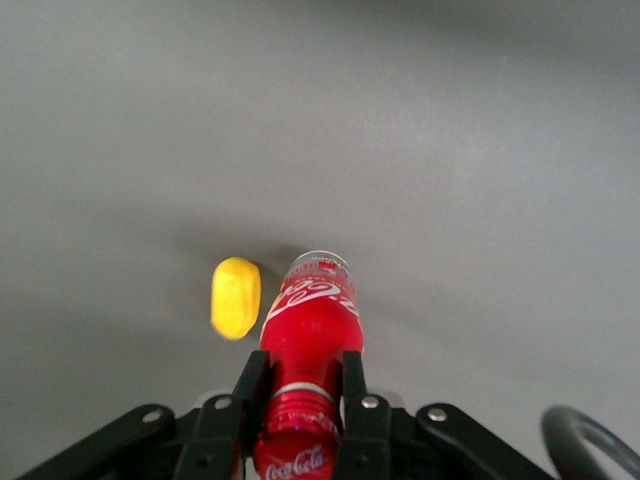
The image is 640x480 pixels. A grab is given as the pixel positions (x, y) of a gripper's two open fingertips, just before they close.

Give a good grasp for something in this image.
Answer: [[210, 292], [270, 297]]

